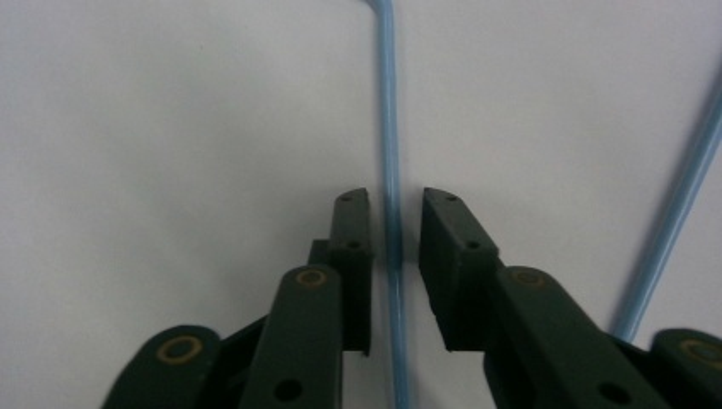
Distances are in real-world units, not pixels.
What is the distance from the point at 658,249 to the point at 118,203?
0.16 meters

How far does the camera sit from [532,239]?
0.356 ft

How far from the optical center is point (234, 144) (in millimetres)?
108

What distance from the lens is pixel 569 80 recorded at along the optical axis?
105 mm

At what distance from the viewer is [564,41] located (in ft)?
0.34

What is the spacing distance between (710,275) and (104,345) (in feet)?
0.60

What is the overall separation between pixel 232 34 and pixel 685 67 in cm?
12.9

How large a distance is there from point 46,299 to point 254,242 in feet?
0.22

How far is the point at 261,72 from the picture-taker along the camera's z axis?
0.349 ft

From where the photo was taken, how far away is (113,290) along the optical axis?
112 mm

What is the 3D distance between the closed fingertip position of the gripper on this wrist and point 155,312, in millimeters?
76

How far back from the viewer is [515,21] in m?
0.10

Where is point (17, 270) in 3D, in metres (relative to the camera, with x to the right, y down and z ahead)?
(-0.104, 0.020, 0.112)

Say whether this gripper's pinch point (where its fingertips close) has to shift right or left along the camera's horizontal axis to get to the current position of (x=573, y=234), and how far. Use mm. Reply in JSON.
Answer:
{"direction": "right", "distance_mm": 54}

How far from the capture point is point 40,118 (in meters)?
0.11

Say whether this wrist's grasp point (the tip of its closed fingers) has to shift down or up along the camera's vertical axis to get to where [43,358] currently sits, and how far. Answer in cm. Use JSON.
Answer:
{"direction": "down", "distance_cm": 4.1}

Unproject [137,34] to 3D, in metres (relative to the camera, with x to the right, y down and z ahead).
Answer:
(-0.065, -0.049, 0.106)

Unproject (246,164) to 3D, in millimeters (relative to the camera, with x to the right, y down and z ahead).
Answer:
(-33, -12, 108)

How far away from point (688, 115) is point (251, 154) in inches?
4.98

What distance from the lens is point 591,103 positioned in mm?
105

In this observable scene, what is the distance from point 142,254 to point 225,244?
0.085 feet

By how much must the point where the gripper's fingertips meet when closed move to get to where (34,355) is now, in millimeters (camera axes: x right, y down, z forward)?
(-110, 40, 2)
